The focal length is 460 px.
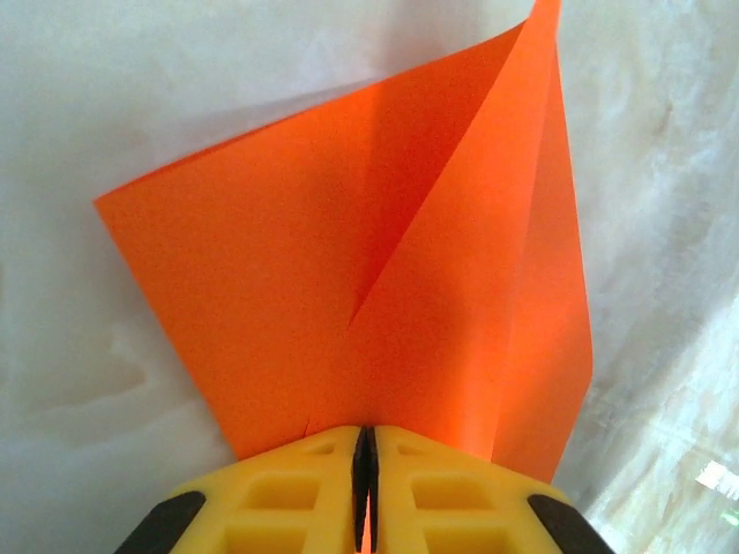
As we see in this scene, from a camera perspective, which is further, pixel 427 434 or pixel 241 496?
pixel 427 434

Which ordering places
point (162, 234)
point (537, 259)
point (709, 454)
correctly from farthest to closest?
point (709, 454) > point (537, 259) > point (162, 234)

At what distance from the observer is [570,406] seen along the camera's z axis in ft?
0.459

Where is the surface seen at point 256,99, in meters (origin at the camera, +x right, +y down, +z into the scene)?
(-0.015, -0.027, 0.066)

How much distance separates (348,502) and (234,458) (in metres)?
0.026

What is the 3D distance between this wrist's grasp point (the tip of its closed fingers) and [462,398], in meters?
0.026

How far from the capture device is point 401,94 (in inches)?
3.05

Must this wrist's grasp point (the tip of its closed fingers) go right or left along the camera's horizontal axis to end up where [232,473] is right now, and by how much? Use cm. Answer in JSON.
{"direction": "left", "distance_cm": 2.0}

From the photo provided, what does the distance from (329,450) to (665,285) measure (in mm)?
141

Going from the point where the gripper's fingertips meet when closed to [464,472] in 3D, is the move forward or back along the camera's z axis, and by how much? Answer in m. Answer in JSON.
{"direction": "back", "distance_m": 0.024}

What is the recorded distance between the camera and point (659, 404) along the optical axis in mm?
181

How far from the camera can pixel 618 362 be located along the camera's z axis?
0.151 meters

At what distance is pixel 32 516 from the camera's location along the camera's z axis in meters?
0.063

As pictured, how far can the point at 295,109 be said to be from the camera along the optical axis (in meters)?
0.070

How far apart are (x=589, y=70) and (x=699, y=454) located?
0.213 metres

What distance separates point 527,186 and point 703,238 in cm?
11.4

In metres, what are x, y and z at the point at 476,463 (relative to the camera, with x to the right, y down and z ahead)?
(0.018, 0.029, 0.073)

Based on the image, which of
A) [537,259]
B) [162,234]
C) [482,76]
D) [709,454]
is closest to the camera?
[162,234]

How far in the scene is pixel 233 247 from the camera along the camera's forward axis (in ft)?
0.223

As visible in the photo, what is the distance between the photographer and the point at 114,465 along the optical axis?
67 millimetres

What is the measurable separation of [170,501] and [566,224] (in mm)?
106

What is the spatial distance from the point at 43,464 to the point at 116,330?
0.068 ft

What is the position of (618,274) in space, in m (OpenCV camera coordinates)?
(0.078, -0.002, 0.138)

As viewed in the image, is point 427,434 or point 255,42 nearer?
point 255,42

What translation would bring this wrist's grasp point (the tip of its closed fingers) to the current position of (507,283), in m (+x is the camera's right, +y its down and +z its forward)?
(0.033, -0.034, 0.010)

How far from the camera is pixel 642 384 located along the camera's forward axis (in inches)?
6.58

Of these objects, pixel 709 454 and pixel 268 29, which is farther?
pixel 709 454
